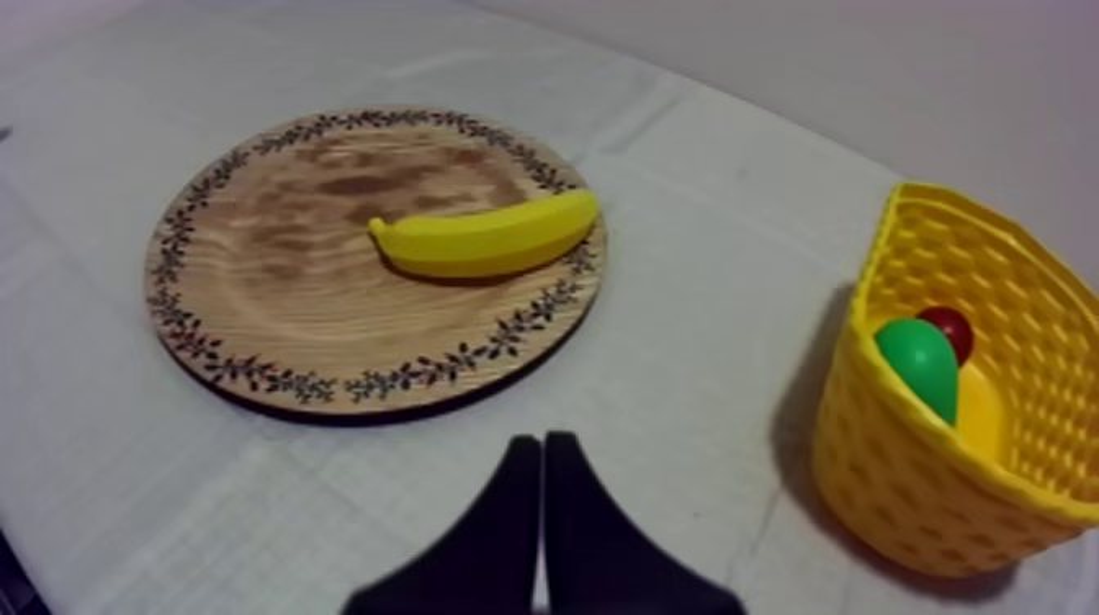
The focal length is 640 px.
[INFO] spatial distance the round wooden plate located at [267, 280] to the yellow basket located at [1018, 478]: 40 centimeters.
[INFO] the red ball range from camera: 35 centimeters.
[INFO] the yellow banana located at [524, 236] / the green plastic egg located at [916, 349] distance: 23 centimeters.
